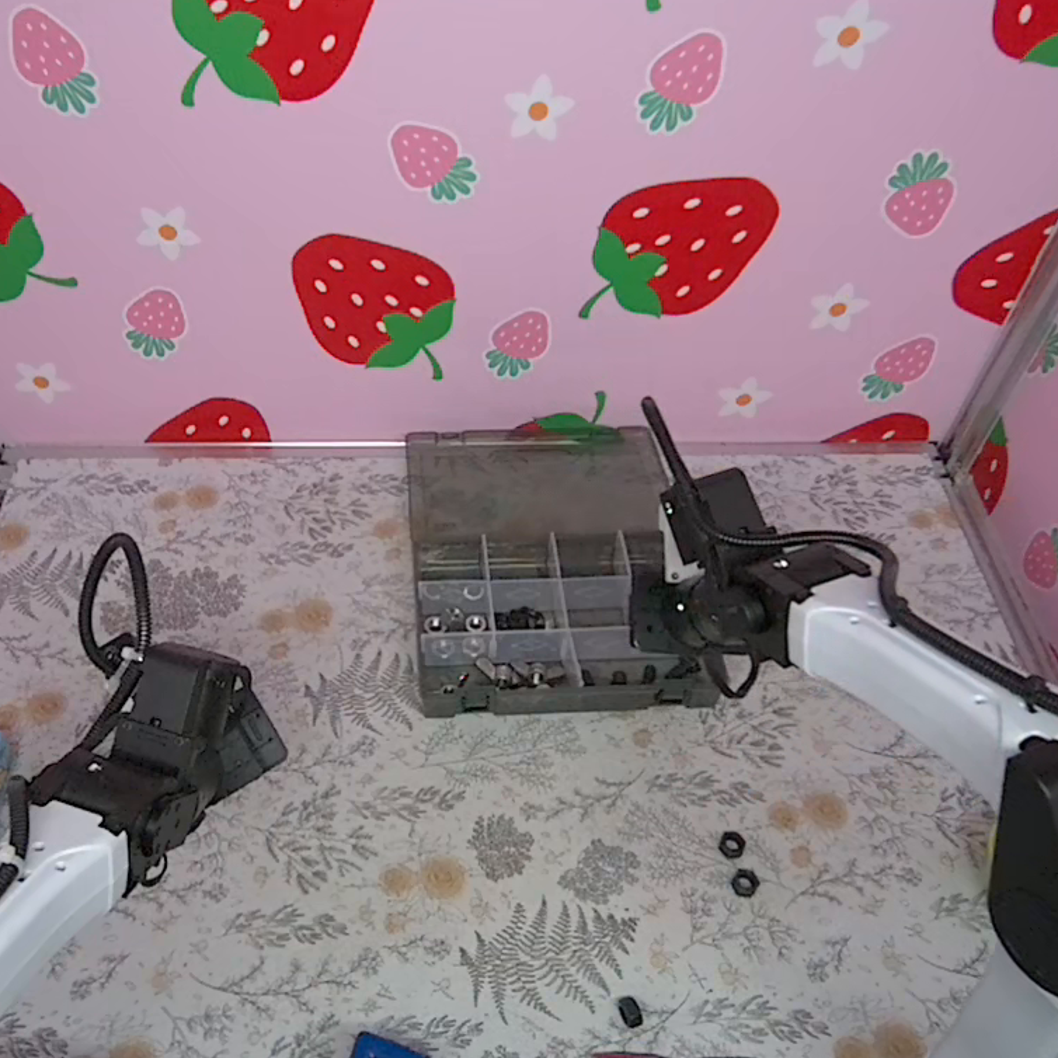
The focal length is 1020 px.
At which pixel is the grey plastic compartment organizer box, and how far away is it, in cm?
(486, 512), 117.0 cm
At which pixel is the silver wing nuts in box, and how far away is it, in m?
(507, 678), 1.020 m
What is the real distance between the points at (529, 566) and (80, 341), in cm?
56.1
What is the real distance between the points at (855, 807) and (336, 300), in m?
0.728
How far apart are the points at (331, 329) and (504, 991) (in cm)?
70.1
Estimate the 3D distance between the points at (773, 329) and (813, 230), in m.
0.126
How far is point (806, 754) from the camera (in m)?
0.987
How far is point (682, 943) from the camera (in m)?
0.868
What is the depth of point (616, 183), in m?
1.024
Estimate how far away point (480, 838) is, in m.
0.929
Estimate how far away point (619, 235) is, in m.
1.055
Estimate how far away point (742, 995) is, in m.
0.844
